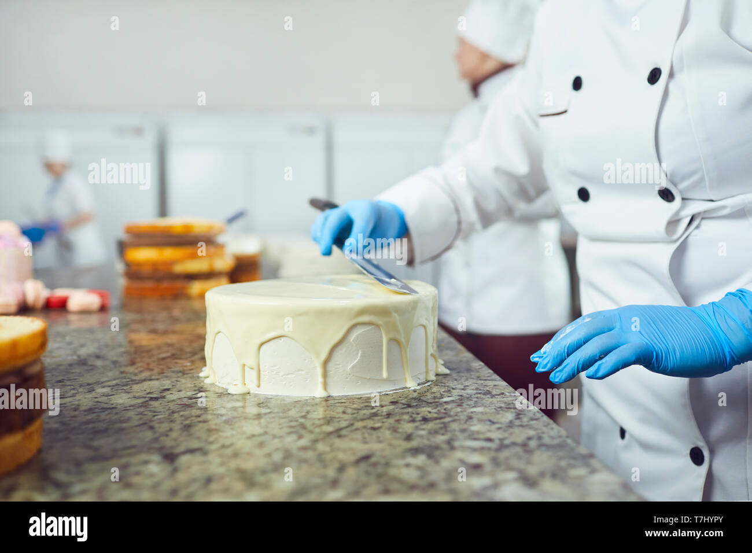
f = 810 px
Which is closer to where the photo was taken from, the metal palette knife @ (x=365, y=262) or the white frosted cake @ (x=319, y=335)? The white frosted cake
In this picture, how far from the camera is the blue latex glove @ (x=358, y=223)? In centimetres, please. 98.5 centimetres
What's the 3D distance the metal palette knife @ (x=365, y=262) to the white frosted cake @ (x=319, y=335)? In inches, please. 7.2 inches
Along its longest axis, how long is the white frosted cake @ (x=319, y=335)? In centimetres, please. 21.6 centimetres
